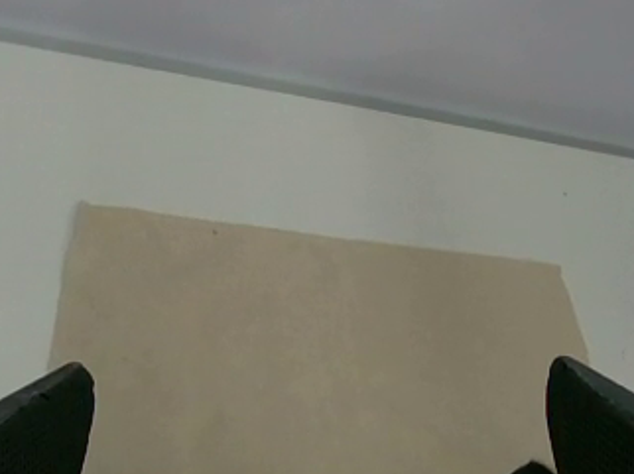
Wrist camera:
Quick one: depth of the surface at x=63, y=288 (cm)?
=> 60.4
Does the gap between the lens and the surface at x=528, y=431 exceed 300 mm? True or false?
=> True
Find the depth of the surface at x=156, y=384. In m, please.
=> 0.585
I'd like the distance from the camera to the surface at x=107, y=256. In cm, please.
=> 63.3
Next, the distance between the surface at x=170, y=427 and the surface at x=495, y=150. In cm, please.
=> 50.4
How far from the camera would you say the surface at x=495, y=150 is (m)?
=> 0.884
